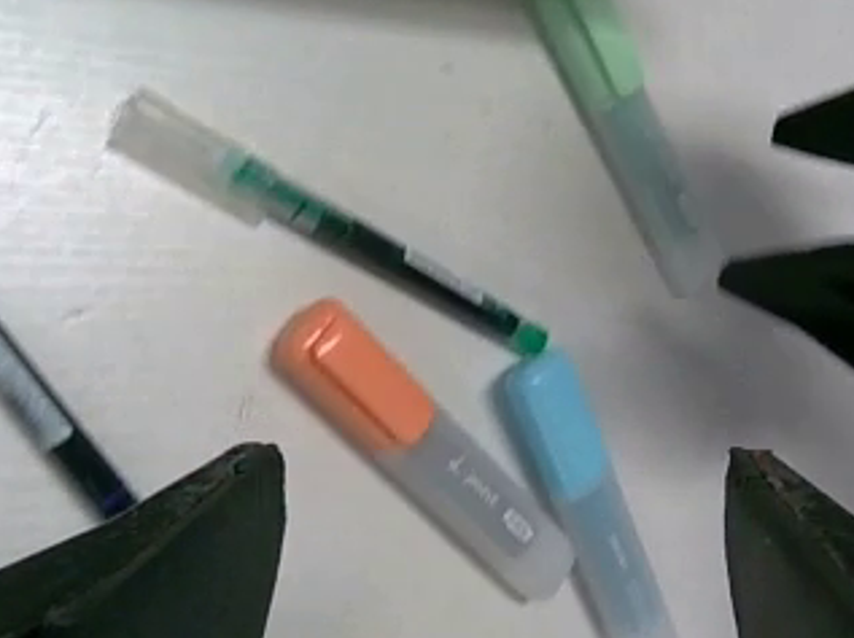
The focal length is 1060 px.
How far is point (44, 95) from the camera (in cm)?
25.2
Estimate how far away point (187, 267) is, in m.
0.272
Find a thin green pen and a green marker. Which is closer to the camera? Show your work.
Thin green pen: pixel (330, 224), depth ≈ 29.1 cm
Green marker: pixel (620, 127), depth ≈ 35.7 cm
Depths: 29.1 < 35.7
Closer to the camera: thin green pen
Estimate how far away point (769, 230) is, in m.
0.419
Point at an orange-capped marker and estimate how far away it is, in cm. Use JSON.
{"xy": [418, 445], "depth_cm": 29.7}
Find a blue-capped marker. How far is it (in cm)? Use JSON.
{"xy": [585, 545], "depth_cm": 34.2}
